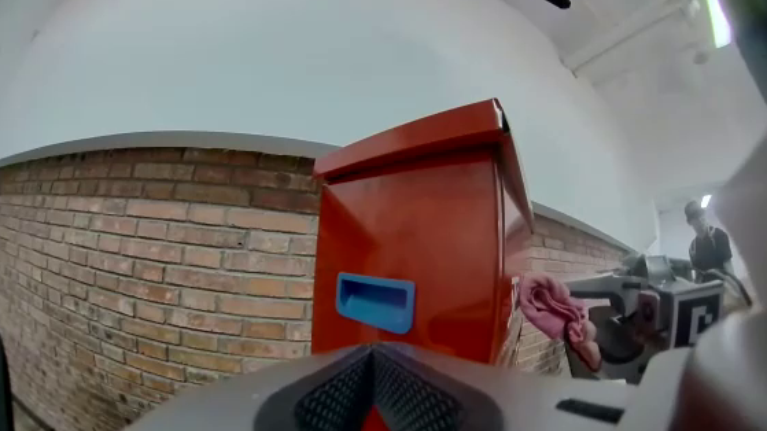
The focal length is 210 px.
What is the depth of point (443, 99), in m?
0.538
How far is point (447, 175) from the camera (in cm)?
12.6
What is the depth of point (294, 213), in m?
0.547
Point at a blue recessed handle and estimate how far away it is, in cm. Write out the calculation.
Location: (375, 298)
Edge pixels: (371, 325), (377, 277)
Apparent span = √((377 − 371)² + (325 − 277)²) = 48 px
Physical span ≈ 3.8 cm
Depth = focal length × physical span / apparent span = 210 × 3.8 / 48 = 16.6 cm
